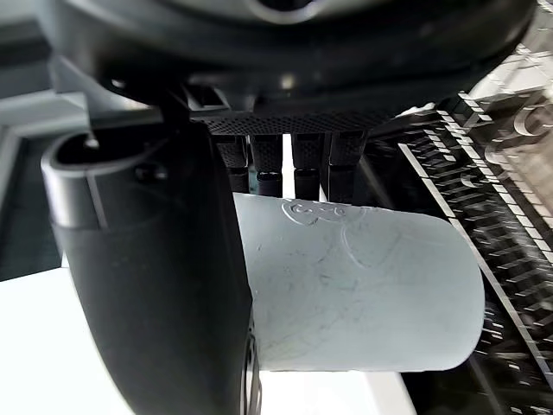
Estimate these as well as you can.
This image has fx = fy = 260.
how far the surface at (167, 264) from the surface at (539, 145)
(in m) Answer in a sentence.
=> The distance separating the surface at (167, 264) and the surface at (539, 145) is roughly 0.652 meters.
The surface at (518, 351) is how far from the surface at (234, 169) (m)? Answer in a sentence.
=> The segment joining the surface at (234, 169) and the surface at (518, 351) has a length of 0.450 meters.
Nearer to camera: the surface at (234, 169), or the surface at (251, 203)? Answer in a sentence.
=> Between the surface at (234, 169) and the surface at (251, 203), the one that comes first in depth is the surface at (251, 203).
Can you tell if the surface at (319, 53) is more than 0.1 meters away from the camera?
=> No
In terms of distance from the camera, does the surface at (539, 145) exceed the surface at (518, 351)?
=> Yes
Which lies at the greater depth: the surface at (537, 381) or the surface at (167, 264)? Answer in a sentence.
=> Given the surface at (537, 381) and the surface at (167, 264), the farther one from the lens is the surface at (537, 381).
